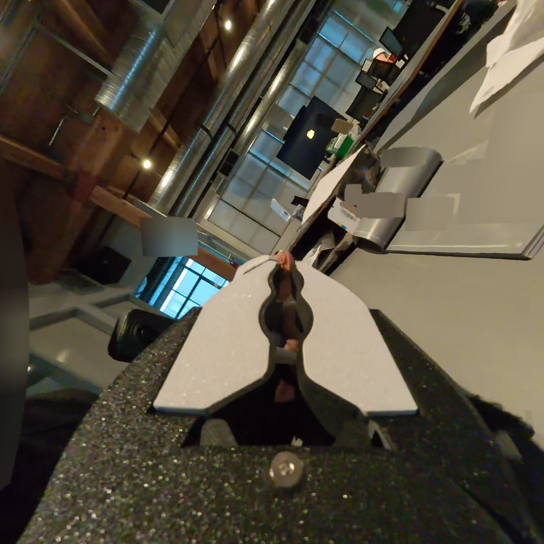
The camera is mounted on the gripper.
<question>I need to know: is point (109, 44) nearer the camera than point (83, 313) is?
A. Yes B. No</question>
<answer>A</answer>
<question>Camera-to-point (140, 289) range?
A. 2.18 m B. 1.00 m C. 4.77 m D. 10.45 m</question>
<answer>C</answer>
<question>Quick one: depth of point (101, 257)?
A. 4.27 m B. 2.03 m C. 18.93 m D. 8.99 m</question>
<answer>A</answer>
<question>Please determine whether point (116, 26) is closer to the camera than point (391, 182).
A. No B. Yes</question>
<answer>A</answer>
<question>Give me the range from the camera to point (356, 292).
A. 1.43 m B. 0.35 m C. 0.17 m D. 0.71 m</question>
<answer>B</answer>
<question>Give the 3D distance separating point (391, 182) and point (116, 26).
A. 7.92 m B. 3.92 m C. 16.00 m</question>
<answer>B</answer>
